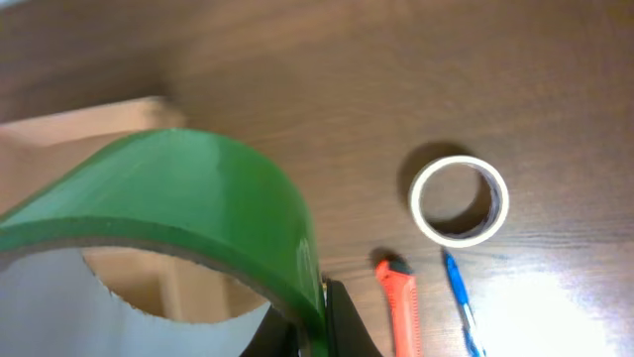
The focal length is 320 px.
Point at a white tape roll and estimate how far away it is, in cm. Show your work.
Location: (470, 238)
Opposite edges: (409, 201), (508, 201)
Apparent size = 508 − 409 = 99 px
Actual size ≈ 9.3 cm
Distance from the camera = focal length × actual size / apparent size = 320 × 9.3 / 99 = 30.1 cm
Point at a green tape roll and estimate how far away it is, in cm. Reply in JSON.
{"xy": [176, 193], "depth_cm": 7.1}
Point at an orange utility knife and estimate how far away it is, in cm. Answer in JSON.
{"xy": [394, 274], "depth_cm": 34.1}
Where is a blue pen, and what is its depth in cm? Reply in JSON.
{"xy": [474, 342], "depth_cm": 34.5}
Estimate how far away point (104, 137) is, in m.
0.37
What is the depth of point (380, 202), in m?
0.35
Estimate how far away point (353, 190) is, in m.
0.36
